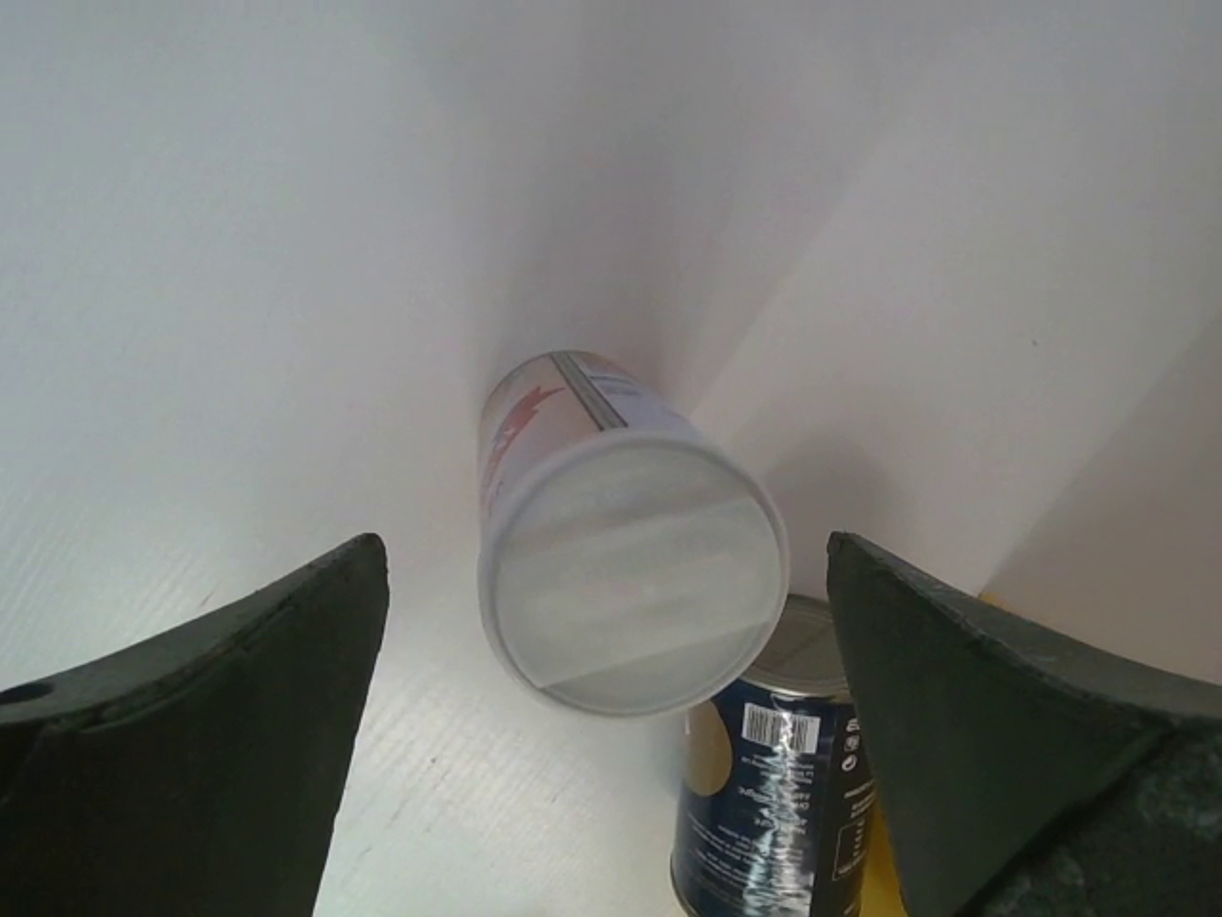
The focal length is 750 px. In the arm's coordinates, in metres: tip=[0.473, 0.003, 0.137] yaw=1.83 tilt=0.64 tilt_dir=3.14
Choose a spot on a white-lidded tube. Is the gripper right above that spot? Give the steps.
White-lidded tube: pixel (634, 554)
Spot straight below the gripper: (605, 552)
Gap right in the image ~ 0.005 m
Gap up in the image ~ 0.000 m
Image right, in the arm's axes = (cos(yaw), sin(yaw)) = (cos(1.83), sin(1.83)) = (-0.256, 0.967)
Image up, in the arm's axes = (-sin(yaw), cos(yaw)) = (-0.967, -0.256)
Move = gap right * image right + gap up * image up = 0.005 * (-0.256, 0.967) + 0.000 * (-0.967, -0.256) = (-0.001, 0.005) m
Goal = tip + move = (0.473, 0.003) + (-0.001, 0.005) = (0.472, 0.008) m
Length of the move = sqrt((-0.001)**2 + 0.005**2) = 0.005 m
Lined up (within 0.02 m)? 0.005 < 0.02, so yes
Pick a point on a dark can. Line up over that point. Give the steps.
Dark can: pixel (778, 788)
Spot straight below the gripper: (605, 552)
Gap right in the image ~ 0.066 m
Gap up in the image ~ -0.111 m
Image right, in the arm's axes = (cos(yaw), sin(yaw)) = (cos(1.83), sin(1.83)) = (-0.256, 0.967)
Image up, in the arm's axes = (-sin(yaw), cos(yaw)) = (-0.967, -0.256)
Move = gap right * image right + gap up * image up = 0.066 * (-0.256, 0.967) + (-0.111) * (-0.967, -0.256) = (0.090, 0.092) m
Goal = tip + move = (0.473, 0.003) + (0.090, 0.092) = (0.563, 0.095) m
Length of the move = sqrt(0.090**2 + 0.092**2) = 0.129 m
Lined up already (within 0.02 m)? 0.129 >= 0.02, so no
